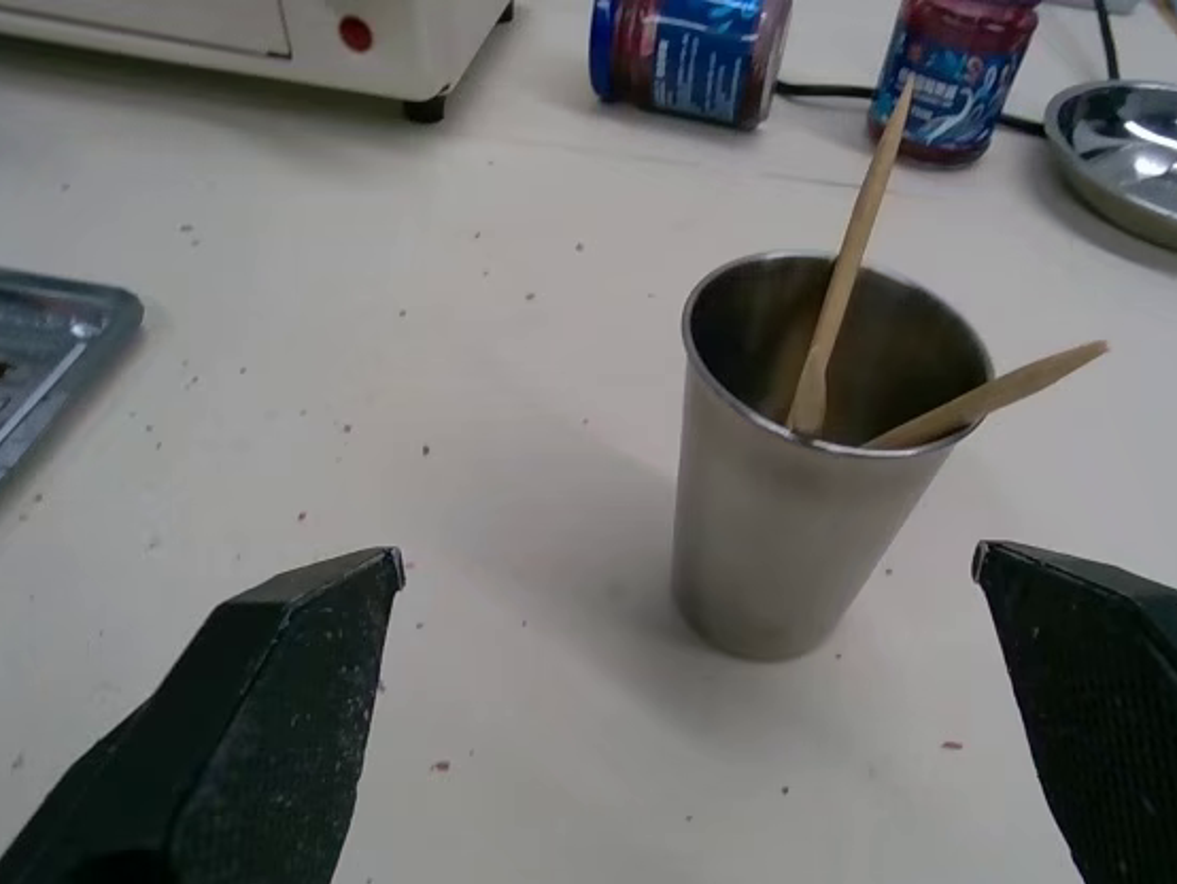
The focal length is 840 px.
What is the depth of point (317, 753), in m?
0.078
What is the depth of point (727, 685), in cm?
21.6
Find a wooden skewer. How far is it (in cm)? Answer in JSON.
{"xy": [842, 266], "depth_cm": 18.2}
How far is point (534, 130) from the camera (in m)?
0.392
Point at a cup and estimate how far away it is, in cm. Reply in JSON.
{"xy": [814, 457], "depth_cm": 16.1}
